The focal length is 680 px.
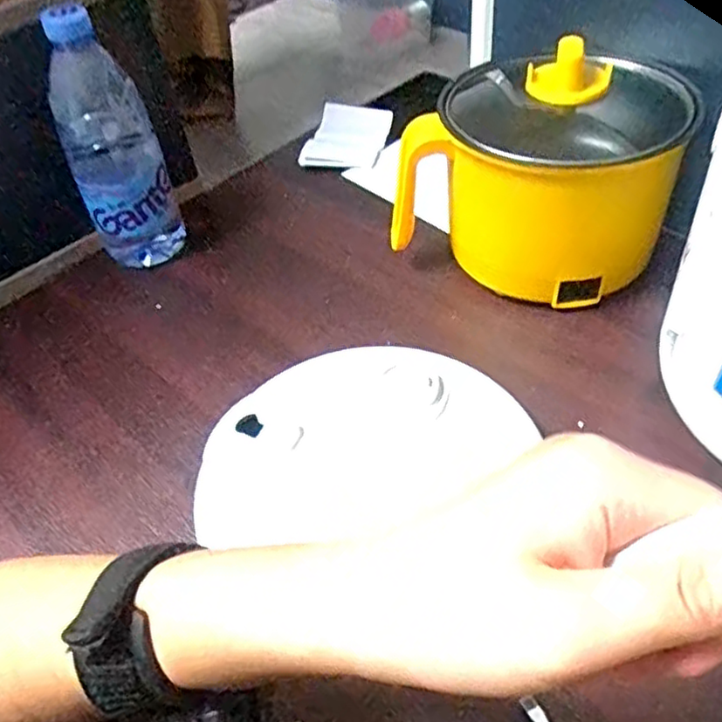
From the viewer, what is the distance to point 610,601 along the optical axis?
15.8 cm

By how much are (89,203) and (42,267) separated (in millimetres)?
87

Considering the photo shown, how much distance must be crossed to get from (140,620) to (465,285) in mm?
378

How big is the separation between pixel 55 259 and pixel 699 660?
1.829 feet

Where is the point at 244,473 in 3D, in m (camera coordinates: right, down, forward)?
(-0.069, 0.067, 0.406)

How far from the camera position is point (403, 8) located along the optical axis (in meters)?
0.862

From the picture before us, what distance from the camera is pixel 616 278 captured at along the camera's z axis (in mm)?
496

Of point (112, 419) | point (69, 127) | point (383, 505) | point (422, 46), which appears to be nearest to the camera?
point (383, 505)

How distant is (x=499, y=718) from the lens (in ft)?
1.016

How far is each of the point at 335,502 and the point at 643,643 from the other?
25.2 cm

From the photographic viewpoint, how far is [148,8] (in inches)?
22.77

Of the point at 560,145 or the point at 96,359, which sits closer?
the point at 560,145

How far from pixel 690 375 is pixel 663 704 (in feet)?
0.545

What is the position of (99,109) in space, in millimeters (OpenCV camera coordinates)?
(-195, -187, 511)

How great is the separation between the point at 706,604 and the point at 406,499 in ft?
0.809

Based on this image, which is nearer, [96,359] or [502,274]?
[502,274]

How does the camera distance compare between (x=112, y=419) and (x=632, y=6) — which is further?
(x=112, y=419)

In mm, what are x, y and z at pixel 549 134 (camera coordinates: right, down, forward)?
(148, -178, 537)

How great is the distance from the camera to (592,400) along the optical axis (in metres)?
0.454

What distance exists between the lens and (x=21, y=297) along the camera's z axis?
58.8 centimetres

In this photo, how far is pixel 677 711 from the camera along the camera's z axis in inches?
12.29

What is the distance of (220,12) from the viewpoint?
0.706 m

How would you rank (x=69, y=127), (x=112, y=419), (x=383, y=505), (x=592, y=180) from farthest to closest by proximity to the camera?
(x=112, y=419) > (x=69, y=127) > (x=592, y=180) > (x=383, y=505)
